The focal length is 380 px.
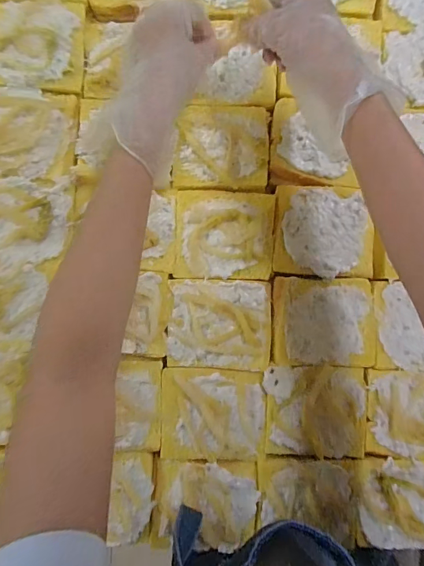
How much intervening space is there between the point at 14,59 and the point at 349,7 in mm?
346

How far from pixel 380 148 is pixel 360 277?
16.3 centimetres

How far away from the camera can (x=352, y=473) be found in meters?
0.38

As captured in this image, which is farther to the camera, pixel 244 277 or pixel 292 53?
pixel 244 277

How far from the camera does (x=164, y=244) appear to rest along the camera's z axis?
1.246 ft

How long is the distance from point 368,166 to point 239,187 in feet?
0.48

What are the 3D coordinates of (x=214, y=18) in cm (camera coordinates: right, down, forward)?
(0.2, -27.1, 37.9)

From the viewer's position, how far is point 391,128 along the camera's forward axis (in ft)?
0.80

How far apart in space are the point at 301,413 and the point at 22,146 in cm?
38.1

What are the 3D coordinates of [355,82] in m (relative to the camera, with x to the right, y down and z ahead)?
(0.096, -0.134, 0.247)

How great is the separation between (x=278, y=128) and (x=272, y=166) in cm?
4.0

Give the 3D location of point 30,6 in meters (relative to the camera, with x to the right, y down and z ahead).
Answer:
(-0.182, -0.277, 0.369)

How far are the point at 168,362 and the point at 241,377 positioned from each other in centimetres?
7.5

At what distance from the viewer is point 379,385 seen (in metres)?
0.38

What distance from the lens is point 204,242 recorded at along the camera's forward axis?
0.38 metres

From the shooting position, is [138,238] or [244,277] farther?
[244,277]

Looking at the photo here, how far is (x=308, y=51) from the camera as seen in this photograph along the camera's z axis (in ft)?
0.88

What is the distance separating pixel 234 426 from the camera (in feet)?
1.24

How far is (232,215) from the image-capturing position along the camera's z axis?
374 millimetres

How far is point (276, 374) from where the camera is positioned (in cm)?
37.6

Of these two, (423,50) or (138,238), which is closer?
(138,238)
